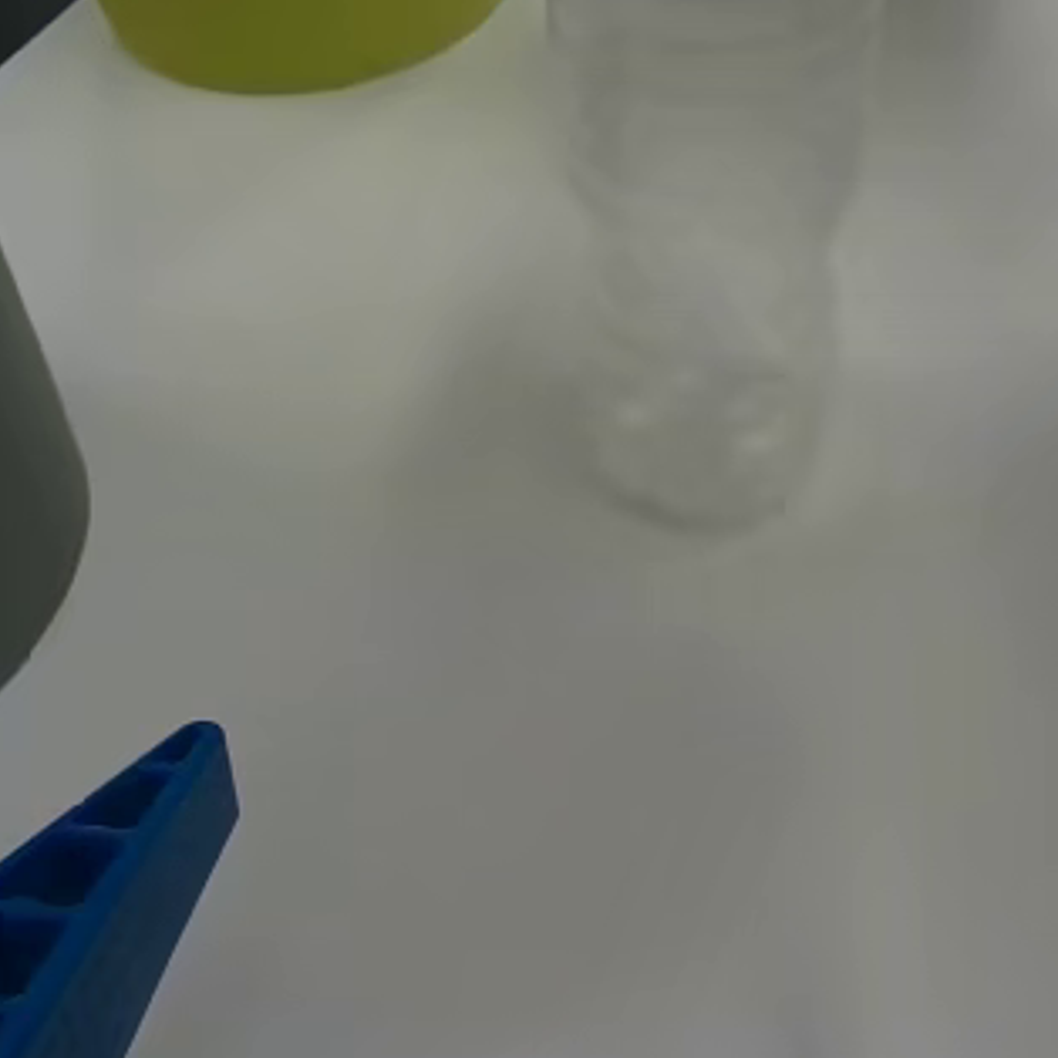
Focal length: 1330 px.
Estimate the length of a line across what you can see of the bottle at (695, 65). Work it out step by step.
Actual size: about 6.0 cm
Edges: (565, 77), (870, 49)
Size in the image = sqrt((870 - 565)^2 + (77 - 49)^2) = 306 px
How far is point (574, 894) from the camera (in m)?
0.276
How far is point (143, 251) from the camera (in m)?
0.418
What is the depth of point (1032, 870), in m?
0.279
